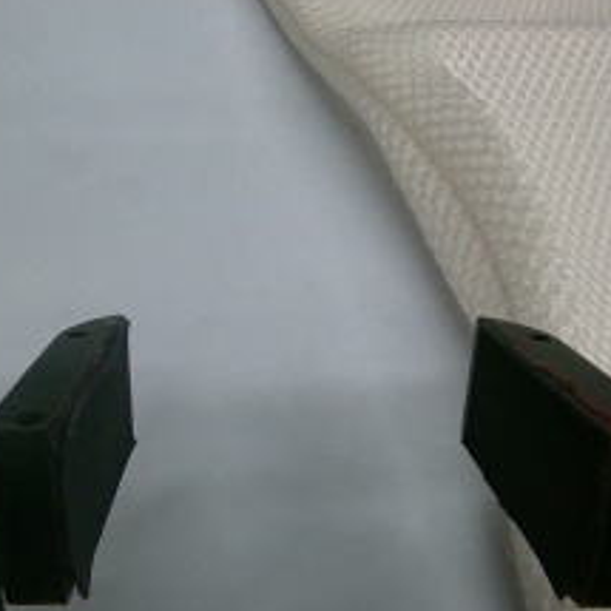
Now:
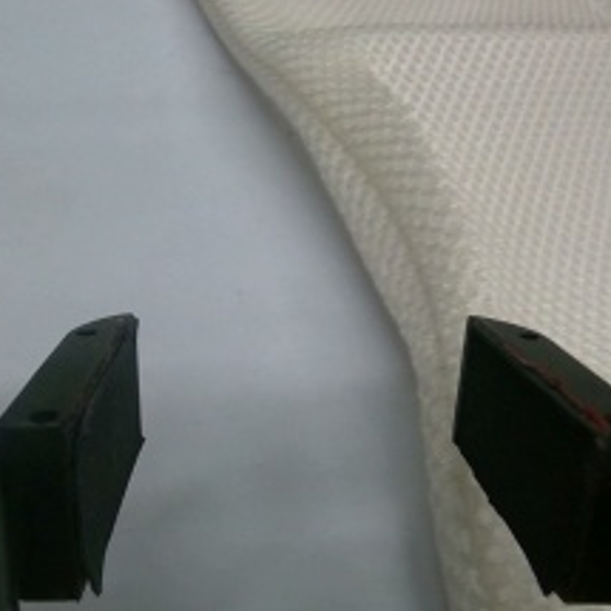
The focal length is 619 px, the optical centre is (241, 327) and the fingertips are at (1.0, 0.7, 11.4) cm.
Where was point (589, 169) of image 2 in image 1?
out of view
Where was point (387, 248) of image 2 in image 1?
[461, 244]
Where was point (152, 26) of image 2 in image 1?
[218, 23]
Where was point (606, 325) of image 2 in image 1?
out of view
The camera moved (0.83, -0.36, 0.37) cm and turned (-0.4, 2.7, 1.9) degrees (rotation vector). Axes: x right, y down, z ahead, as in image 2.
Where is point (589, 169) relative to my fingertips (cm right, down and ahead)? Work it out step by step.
Match in image 1: out of view, so can't triangulate
Depth by eye: about 20.9 cm
Right of the camera: about 11.9 cm
Down from the camera: about -5.4 cm
Offset = (right, down, depth) - fingertips = (11.9, -5.4, 20.9) - (1.0, 0.7, 11.4) = (10.9, -6.1, 9.5) cm
If I closed now, would that point be between the fingertips? no
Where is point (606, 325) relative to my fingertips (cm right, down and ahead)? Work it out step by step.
Match in image 1: out of view, so can't triangulate
Depth by eye: about 17.9 cm
Right of the camera = (x - centre x) * depth / focal length = (606 - 241) * 17.9 / 619 = 10.6 cm
Down from the camera = (y - centre y) * depth / focal length = (325 - 327) * 17.9 / 619 = -0.1 cm
Offset = (right, down, depth) - fingertips = (10.6, -0.1, 17.9) - (1.0, 0.7, 11.4) = (9.6, -0.8, 6.5) cm
If I closed now, would that point be between the fingertips? no
